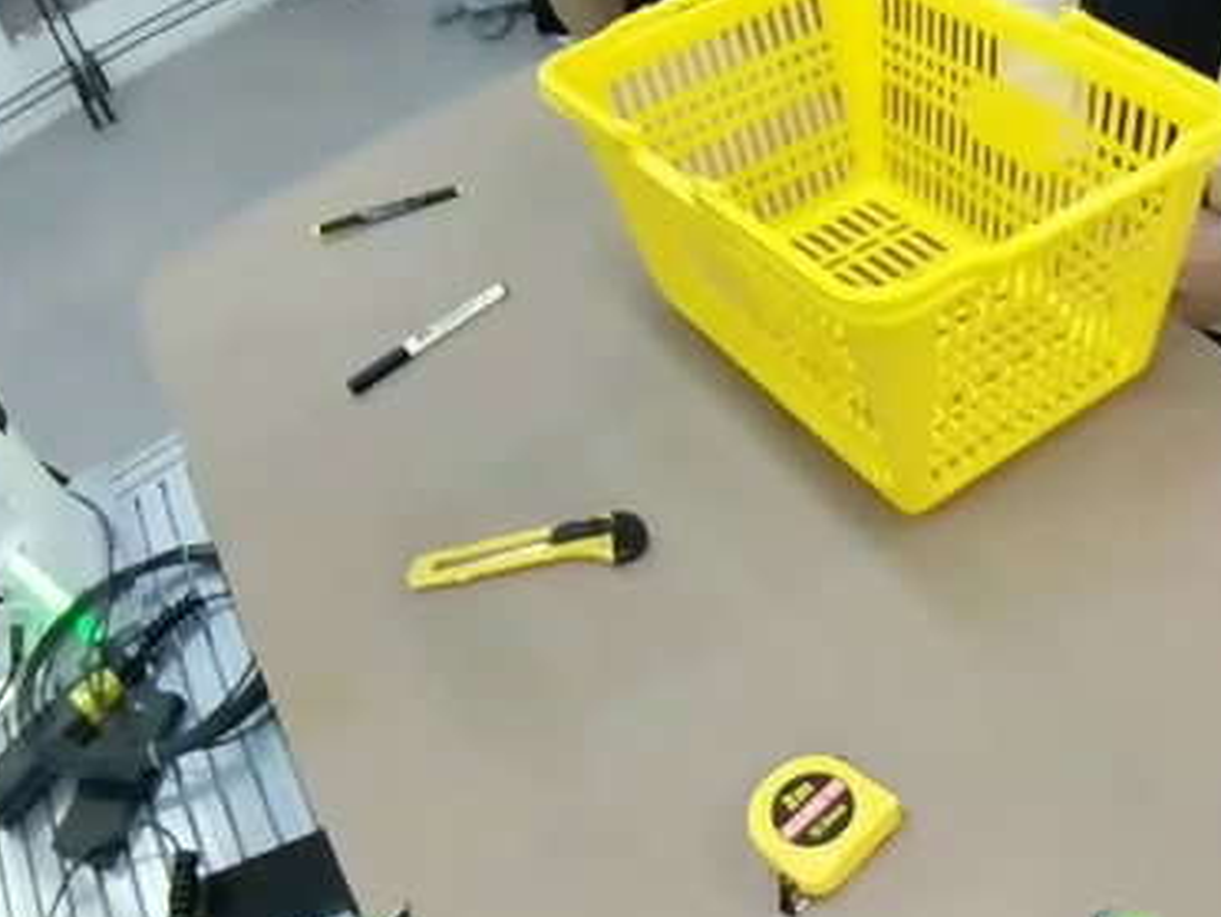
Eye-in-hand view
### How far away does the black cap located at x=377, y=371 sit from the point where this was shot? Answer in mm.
826 millimeters.

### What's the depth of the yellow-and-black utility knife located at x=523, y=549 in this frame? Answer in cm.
68.5 centimeters.

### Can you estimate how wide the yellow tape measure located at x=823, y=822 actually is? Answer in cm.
6.4 centimeters.

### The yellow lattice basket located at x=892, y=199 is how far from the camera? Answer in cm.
83.0 centimeters.

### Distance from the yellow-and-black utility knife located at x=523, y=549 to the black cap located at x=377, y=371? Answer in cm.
23.5 centimeters.

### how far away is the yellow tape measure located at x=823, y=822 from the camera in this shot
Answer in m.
0.531 meters.

